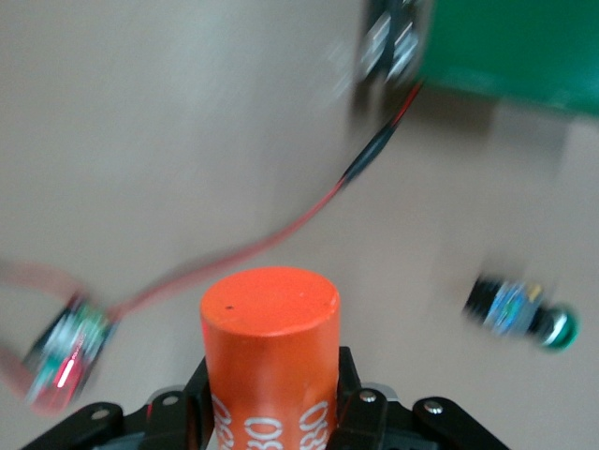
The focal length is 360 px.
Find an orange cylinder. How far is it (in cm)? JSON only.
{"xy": [269, 318], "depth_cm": 10.7}
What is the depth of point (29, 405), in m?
0.248
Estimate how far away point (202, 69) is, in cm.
24.4
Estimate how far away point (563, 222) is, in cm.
30.7
